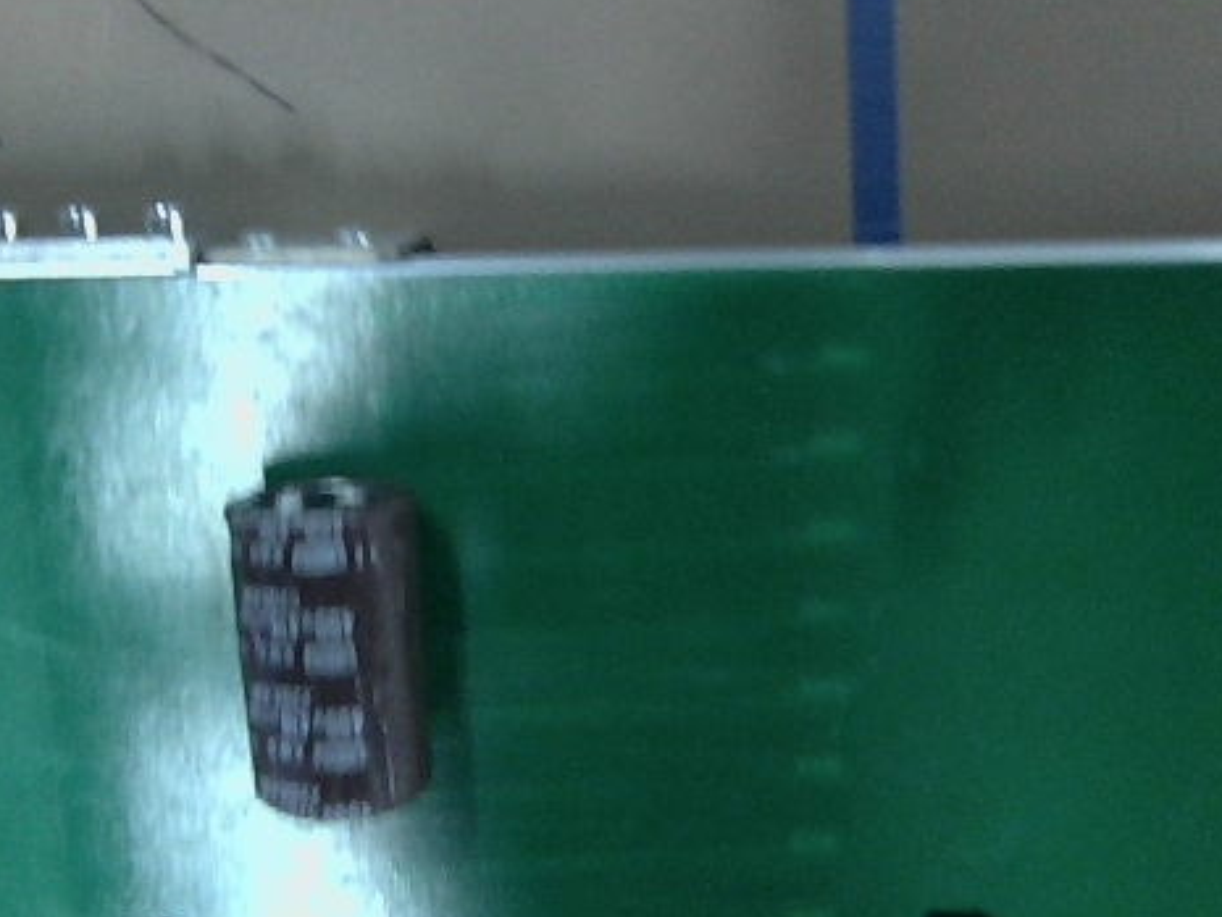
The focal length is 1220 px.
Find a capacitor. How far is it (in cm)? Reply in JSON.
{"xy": [327, 545], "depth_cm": 20.0}
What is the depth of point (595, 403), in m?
0.204
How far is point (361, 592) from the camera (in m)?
0.203
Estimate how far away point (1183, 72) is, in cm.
24.8
